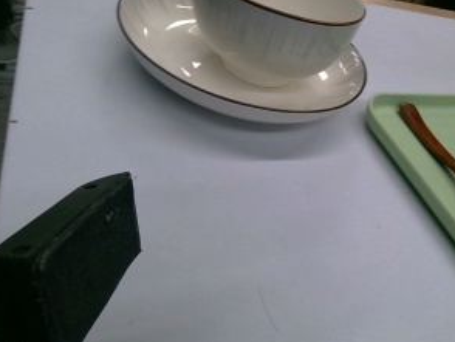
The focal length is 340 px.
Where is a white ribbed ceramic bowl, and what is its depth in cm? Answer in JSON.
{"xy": [282, 31], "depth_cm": 18.6}
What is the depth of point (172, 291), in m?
0.149
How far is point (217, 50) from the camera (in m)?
0.221
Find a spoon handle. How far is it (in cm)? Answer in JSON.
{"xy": [438, 149], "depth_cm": 25.8}
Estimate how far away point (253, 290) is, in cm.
15.9
